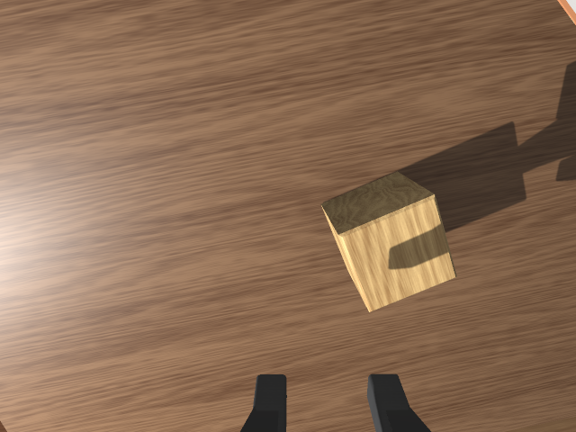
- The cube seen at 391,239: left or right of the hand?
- Right
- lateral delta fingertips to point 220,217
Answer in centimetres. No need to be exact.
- Left by 5 cm
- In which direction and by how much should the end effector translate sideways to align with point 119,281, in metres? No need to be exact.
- Left by 0.10 m
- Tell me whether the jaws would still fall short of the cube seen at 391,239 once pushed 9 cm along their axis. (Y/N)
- N
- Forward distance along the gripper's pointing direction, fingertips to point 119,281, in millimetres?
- ~74 mm
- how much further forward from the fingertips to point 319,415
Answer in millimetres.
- ~87 mm
